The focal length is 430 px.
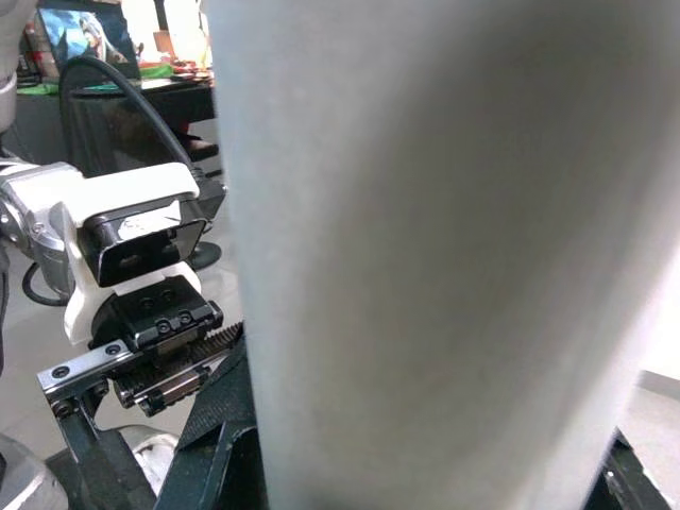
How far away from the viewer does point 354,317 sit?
2.19 inches

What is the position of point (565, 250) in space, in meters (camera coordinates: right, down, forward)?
(0.026, 0.000, 0.051)

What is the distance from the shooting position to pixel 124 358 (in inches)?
7.44

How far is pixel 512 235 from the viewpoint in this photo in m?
0.050

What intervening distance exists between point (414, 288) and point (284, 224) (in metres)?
0.018

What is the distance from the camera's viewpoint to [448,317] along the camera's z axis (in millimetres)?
53

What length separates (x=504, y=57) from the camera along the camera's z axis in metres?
0.047

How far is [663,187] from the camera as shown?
0.050 m

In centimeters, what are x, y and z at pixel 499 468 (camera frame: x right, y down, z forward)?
(2.3, 3.2, 6.4)

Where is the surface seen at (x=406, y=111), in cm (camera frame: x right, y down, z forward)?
(0.7, -1.6, 4.8)

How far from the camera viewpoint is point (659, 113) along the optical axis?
0.159ft

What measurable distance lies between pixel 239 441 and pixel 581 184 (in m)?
0.058

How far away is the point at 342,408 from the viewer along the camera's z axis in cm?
6.0

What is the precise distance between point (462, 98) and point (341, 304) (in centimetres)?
2.8

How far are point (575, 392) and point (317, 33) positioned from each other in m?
0.057

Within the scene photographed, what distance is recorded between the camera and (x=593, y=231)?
50 mm

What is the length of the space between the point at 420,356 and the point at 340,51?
0.125 ft

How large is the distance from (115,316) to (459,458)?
180 millimetres
